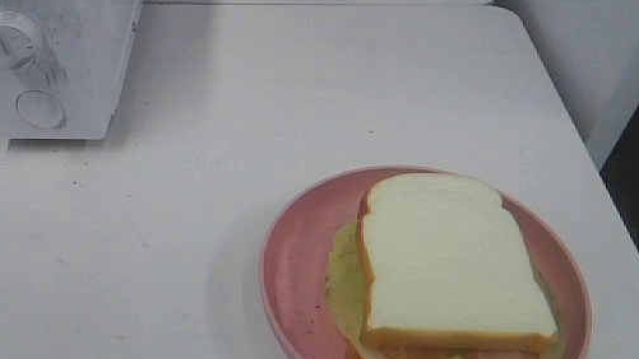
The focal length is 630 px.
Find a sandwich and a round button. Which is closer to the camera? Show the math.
Sandwich: pixel (436, 294), depth ≈ 37.5 cm
Round button: pixel (40, 110), depth ≈ 49.6 cm
Depths: 37.5 < 49.6
Answer: sandwich
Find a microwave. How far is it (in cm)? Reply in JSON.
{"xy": [28, 52], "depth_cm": 44.0}
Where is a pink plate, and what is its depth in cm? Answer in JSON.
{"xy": [300, 237], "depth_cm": 45.4}
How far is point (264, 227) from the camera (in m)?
0.480
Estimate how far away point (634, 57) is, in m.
0.518
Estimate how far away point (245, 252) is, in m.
0.463
